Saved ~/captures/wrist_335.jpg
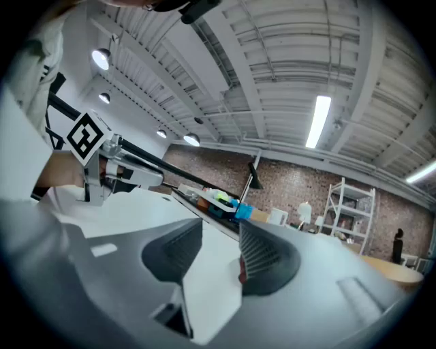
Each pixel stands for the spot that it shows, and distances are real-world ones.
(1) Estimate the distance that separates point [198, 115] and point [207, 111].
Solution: About 0.32 meters.
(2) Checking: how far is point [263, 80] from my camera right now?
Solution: About 1.46 meters.
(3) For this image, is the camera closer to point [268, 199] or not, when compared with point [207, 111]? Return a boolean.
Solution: True
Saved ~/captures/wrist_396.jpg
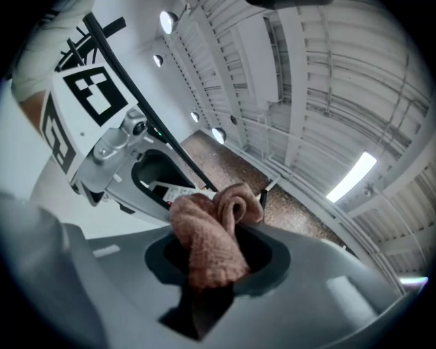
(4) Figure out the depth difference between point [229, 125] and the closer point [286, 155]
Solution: About 2.01 meters.
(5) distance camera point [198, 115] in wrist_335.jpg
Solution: About 3.09 meters.
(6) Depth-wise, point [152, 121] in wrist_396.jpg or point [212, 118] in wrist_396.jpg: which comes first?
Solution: Point [152, 121] in wrist_396.jpg.
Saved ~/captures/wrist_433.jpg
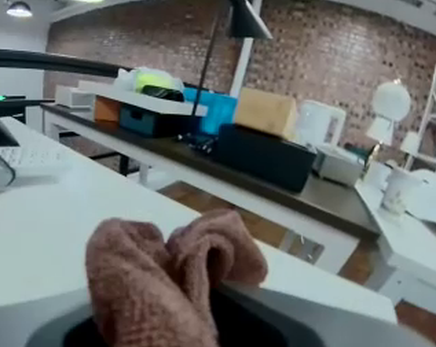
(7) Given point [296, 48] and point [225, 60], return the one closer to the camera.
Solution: Point [296, 48].
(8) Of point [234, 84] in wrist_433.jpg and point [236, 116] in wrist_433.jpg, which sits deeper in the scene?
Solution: Point [234, 84] in wrist_433.jpg.
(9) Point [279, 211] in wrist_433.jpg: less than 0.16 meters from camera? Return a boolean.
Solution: False
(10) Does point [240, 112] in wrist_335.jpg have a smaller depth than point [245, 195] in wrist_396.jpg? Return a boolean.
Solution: False
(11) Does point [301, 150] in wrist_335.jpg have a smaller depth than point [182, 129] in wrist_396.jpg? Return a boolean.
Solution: True
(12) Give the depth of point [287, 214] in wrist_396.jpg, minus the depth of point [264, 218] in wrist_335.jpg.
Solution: 1.53 meters.
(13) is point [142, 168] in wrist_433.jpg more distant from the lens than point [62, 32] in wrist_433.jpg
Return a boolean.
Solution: False
